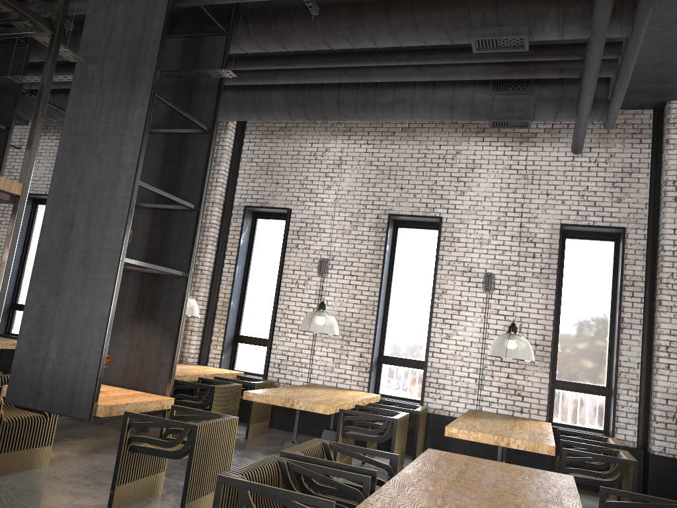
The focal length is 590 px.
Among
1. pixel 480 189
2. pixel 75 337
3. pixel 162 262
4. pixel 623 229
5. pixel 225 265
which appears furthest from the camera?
pixel 225 265

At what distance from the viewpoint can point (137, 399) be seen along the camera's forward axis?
487 centimetres

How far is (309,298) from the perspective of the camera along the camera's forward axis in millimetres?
8947

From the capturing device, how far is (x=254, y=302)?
9554mm

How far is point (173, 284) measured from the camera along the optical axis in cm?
547

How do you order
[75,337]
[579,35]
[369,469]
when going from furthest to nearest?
[579,35], [75,337], [369,469]

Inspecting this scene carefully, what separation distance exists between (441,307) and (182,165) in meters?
4.28

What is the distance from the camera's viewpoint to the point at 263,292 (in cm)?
954

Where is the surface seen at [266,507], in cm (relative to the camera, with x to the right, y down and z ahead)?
(-40, 146, 323)

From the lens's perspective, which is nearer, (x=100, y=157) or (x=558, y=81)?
(x=100, y=157)

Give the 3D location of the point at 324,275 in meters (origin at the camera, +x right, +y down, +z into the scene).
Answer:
(-0.21, 0.51, 8.87)

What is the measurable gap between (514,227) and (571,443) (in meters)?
3.11

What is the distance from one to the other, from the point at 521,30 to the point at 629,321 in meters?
4.29

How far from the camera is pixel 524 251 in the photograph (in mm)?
8056

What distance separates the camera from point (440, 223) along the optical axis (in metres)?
8.44

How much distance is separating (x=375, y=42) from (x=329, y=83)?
6.58 feet

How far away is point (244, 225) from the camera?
31.2 ft

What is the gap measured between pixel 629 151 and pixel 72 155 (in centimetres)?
683

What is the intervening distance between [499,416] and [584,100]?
12.6ft

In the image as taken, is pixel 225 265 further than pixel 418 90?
Yes

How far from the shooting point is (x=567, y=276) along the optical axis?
8.11 meters

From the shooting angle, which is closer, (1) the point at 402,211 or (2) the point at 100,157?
(2) the point at 100,157

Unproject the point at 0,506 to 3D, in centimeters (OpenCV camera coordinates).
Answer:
(-239, 187, 414)
